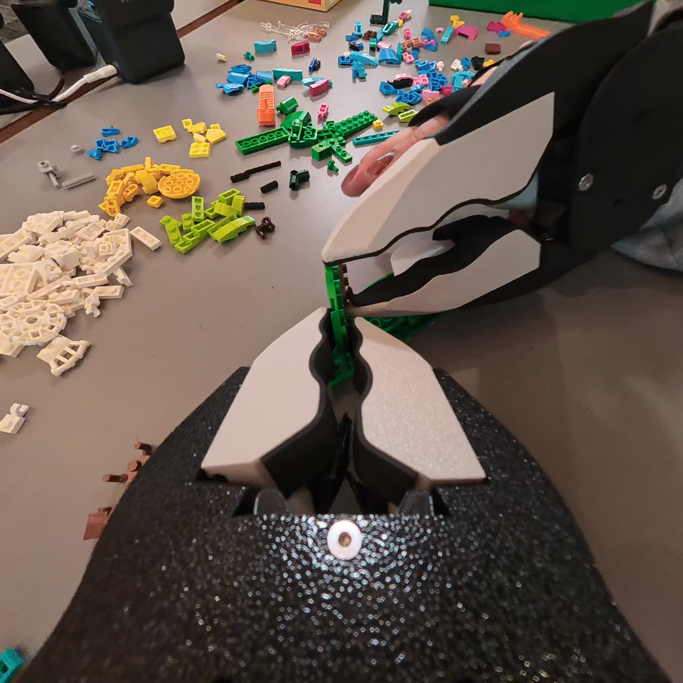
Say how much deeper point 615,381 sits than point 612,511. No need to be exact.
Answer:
3 cm
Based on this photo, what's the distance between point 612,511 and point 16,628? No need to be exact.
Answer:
26 cm
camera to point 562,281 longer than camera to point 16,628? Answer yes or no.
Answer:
yes
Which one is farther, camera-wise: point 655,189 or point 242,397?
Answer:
point 655,189
